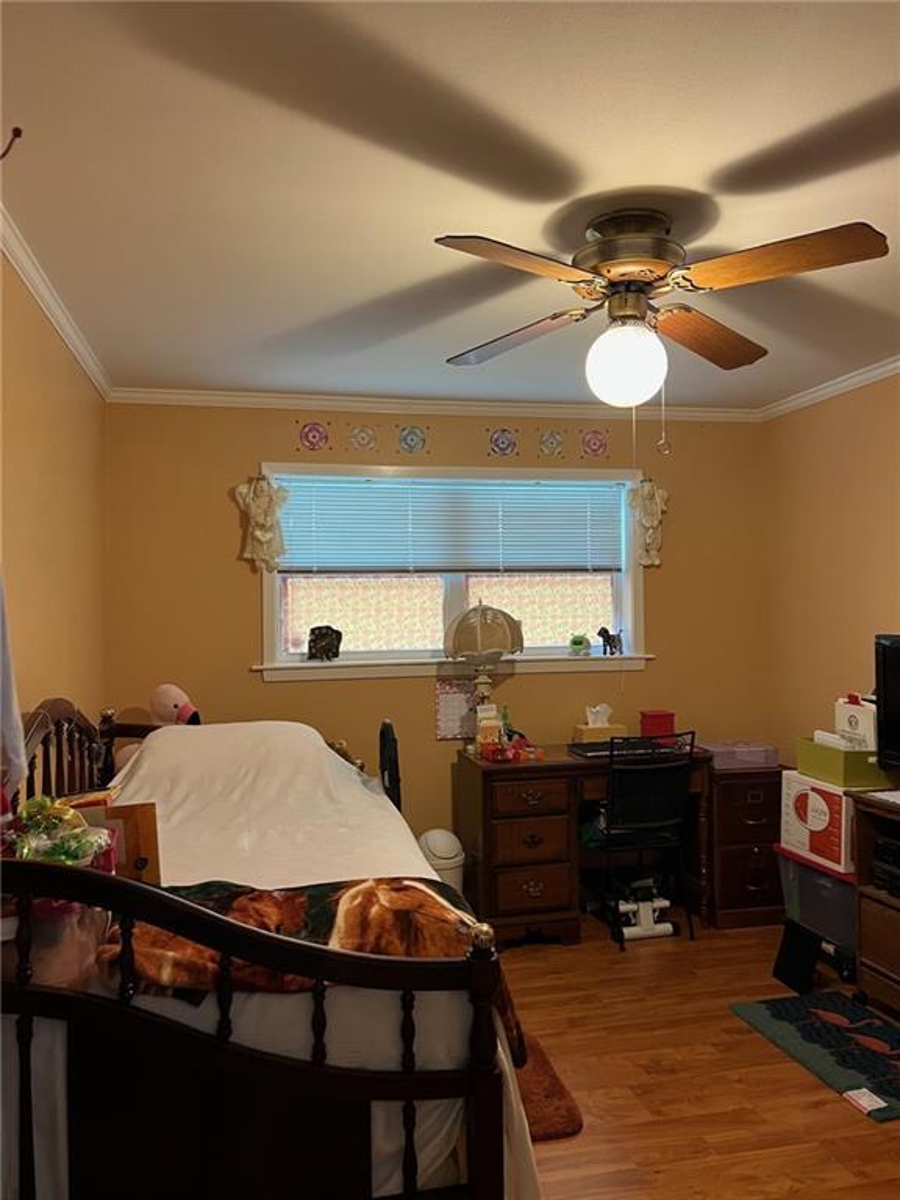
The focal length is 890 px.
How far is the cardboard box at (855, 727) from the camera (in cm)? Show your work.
Opposite edges: (855, 695), (855, 747)
Real size ≈ 20.7 cm
Size in pixels = 747 − 695 = 52 px
Distance from the camera = focal length × real size ÷ size in pixels = 890 × 20.7 ÷ 52 = 354.3 cm
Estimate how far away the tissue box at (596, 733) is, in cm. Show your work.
Opposite edges: (574, 733), (626, 733)
Real size ≈ 26.2 cm
Size in pixels = 626 − 574 = 52 px
Distance from the camera = focal length × real size ÷ size in pixels = 890 × 26.2 ÷ 52 = 448.4 cm
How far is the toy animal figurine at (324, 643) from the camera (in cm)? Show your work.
Opposite edges: (324, 624), (324, 662)
Real size ≈ 18.2 cm
Size in pixels = 662 − 624 = 38 px
Distance from the camera = focal length × real size ÷ size in pixels = 890 × 18.2 ÷ 38 = 426.3 cm
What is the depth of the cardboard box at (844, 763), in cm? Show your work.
Opposite edges: (796, 759), (890, 782)
Real size ≈ 38.6 cm
Size in pixels = √((890 − 796)² + (782 − 759)²) = 97 px
Distance from the camera = focal length × real size ÷ size in pixels = 890 × 38.6 ÷ 97 = 354.2 cm
